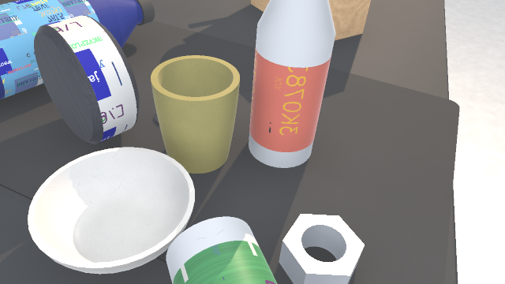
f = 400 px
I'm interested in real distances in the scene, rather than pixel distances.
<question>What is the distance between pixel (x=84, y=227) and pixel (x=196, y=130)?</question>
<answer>8.7 centimetres</answer>
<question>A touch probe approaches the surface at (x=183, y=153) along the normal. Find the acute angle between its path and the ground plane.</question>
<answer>7 degrees</answer>
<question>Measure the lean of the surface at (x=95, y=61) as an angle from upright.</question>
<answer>46 degrees</answer>
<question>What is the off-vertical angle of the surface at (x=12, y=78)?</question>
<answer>11 degrees</answer>
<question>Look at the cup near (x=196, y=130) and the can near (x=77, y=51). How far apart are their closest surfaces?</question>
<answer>1.3 centimetres</answer>
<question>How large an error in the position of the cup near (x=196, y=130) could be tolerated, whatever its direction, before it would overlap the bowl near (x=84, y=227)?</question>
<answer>1.2 centimetres</answer>
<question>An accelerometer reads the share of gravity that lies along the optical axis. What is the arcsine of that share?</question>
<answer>40 degrees</answer>
